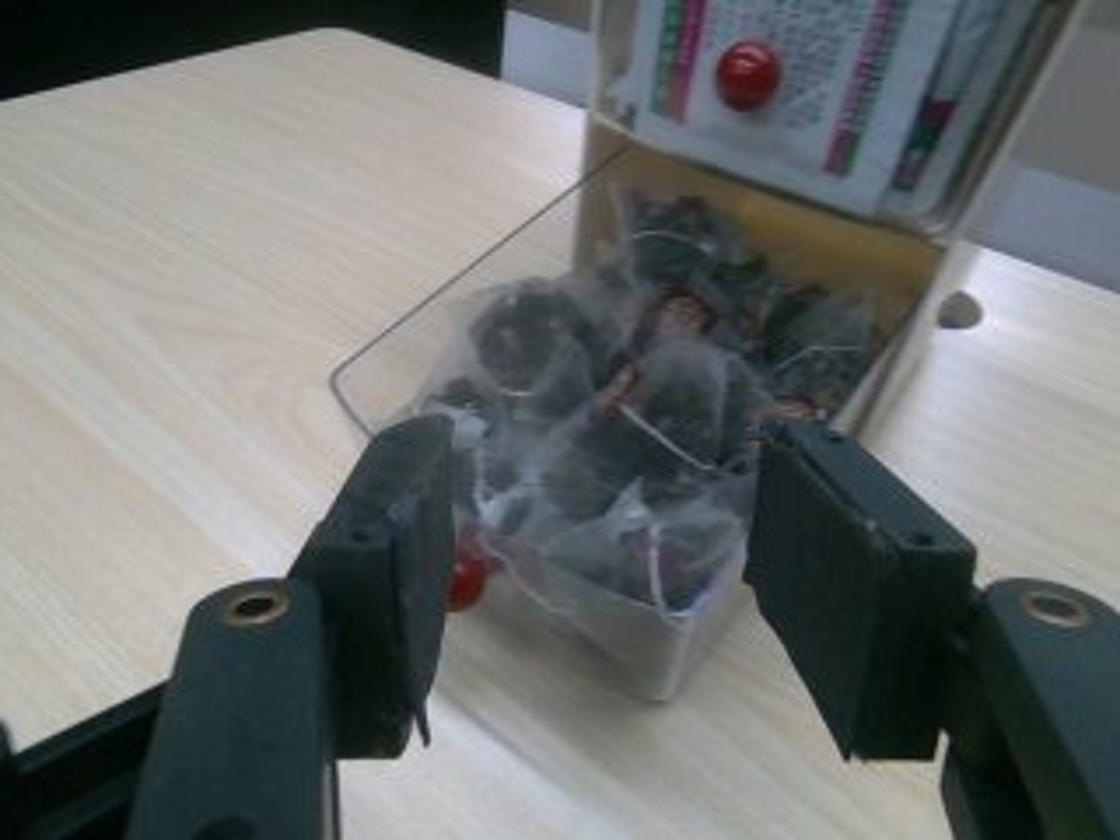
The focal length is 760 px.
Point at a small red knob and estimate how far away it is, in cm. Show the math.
Pixel: (750, 68)
Opposite edges: (715, 77), (782, 77)
Apparent size = 782 - 715 = 67 px
Real size ≈ 1.7 cm
Depth = focal length × real size / apparent size = 760 × 1.7 / 67 = 19.3 cm
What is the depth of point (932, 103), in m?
0.190
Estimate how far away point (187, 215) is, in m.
0.398
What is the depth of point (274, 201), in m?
0.415
